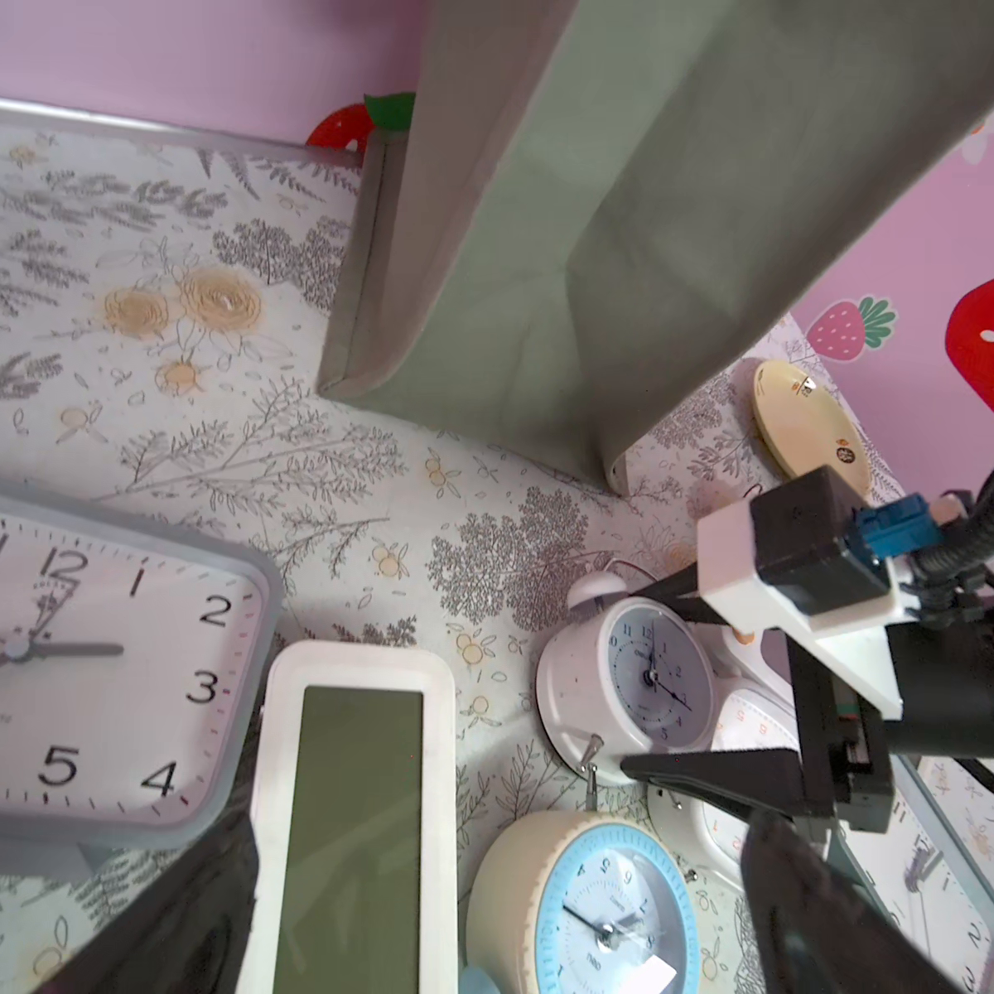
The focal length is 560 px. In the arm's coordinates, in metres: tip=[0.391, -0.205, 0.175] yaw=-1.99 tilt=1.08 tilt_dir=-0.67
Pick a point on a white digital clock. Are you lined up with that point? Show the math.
White digital clock: at (349, 818)
Where the gripper would land if lowered vertically: (358, 855)
Gap right in the picture ≈ -0.004 m
Gap up in the picture ≈ 0.010 m
Picture right, in the arm's axes = (cos(yaw), sin(yaw)) = (cos(-1.99), sin(-1.99)) = (-0.407, -0.913)
Picture up, in the arm's axes = (-sin(yaw), cos(yaw)) = (0.913, -0.407)
Move = gap right × picture right + gap up × picture up = -0.004 × (-0.407, -0.913) + 0.010 × (0.913, -0.407) = (0.011, 0.000) m
Goal = tip + move = (0.391, -0.205) + (0.011, 0.000) = (0.402, -0.205) m
Length of the move = √(0.011² + 0.000²) = 0.011 m
Lined up (within 0.02 m)? 0.011 < 0.02, so yes
